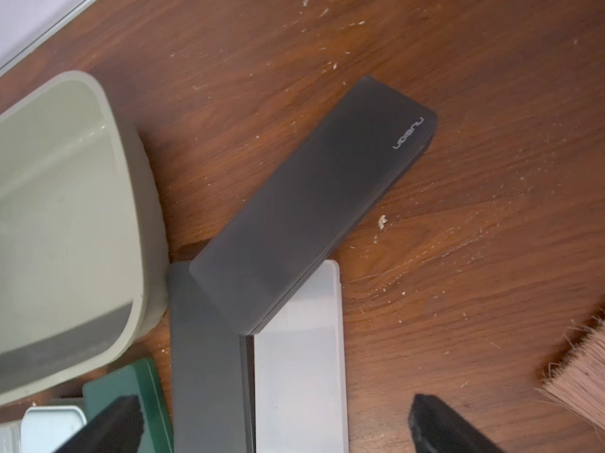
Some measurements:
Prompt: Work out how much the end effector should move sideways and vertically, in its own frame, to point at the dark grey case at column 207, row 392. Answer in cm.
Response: Left by 4.6 centimeters, down by 12.1 centimeters.

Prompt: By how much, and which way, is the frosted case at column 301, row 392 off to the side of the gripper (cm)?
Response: Right by 2.9 centimeters.

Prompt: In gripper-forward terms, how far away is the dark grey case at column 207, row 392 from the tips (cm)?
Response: Around 10.5 centimeters.

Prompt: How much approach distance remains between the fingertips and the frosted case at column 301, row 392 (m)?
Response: Around 0.088 meters.

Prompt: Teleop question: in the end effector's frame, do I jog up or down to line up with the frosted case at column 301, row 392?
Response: Down.

